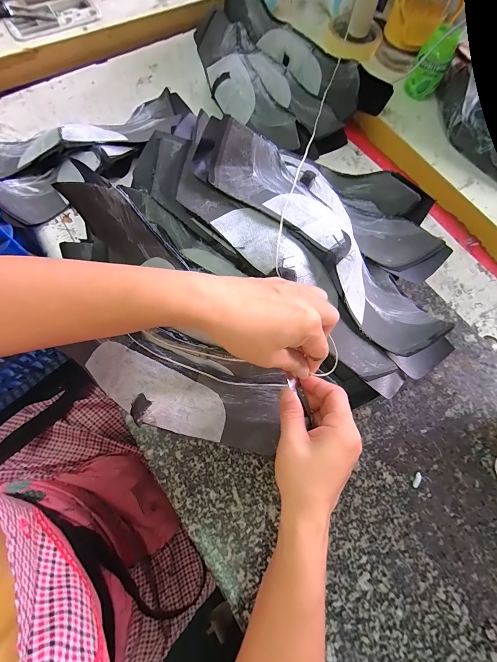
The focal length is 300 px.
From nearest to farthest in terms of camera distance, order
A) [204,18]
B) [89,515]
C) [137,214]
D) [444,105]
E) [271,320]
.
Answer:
[271,320], [137,214], [89,515], [444,105], [204,18]

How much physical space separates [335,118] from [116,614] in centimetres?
70.5

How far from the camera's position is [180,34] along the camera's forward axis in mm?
534

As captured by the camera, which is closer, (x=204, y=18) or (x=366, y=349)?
(x=366, y=349)

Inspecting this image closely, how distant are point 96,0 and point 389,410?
0.799 metres

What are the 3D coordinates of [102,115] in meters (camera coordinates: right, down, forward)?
(-0.228, -0.338, 0.466)

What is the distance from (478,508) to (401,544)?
8.5 cm

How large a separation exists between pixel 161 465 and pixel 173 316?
0.616 ft

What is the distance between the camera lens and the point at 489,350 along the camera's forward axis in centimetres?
34.3

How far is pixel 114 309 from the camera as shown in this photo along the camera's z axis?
0.182 m

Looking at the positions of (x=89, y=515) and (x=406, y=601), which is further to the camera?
(x=89, y=515)

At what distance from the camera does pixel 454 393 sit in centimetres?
32.9

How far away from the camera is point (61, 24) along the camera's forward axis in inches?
19.27

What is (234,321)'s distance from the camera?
19.2 cm

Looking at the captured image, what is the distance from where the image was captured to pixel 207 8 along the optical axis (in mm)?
519

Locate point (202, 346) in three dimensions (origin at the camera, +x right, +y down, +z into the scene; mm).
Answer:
(-42, 14, 274)

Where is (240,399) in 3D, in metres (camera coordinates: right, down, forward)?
(-0.008, 0.069, 0.297)

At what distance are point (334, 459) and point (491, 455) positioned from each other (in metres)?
0.217

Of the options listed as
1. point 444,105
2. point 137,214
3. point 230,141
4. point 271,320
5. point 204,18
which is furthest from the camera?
point 204,18

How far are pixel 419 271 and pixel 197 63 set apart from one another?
51.1 centimetres

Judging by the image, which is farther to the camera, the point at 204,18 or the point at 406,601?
the point at 204,18

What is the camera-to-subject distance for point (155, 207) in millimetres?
324

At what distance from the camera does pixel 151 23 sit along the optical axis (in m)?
0.517
